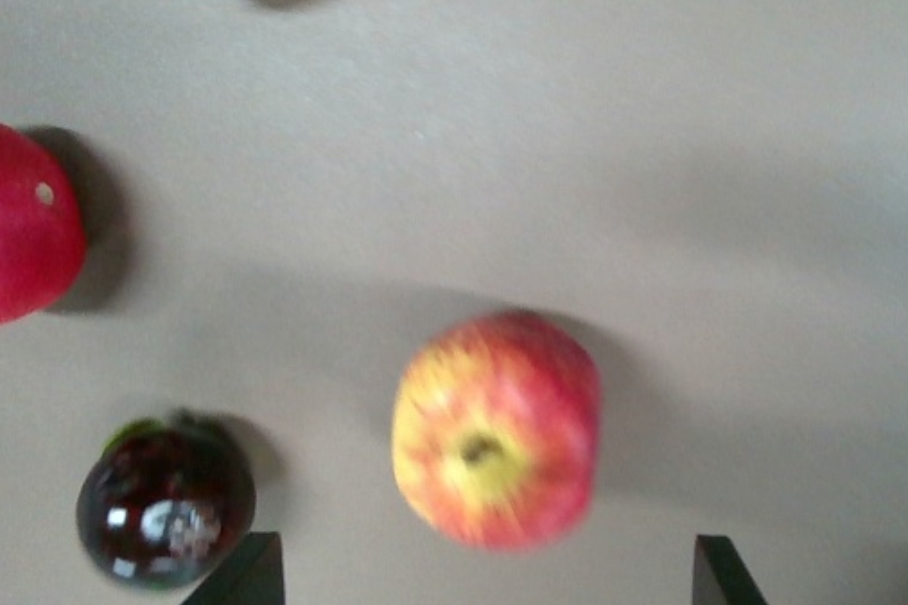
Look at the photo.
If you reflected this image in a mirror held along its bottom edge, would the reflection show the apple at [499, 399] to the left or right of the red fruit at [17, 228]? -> Right.
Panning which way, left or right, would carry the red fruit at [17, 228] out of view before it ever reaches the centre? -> Right.
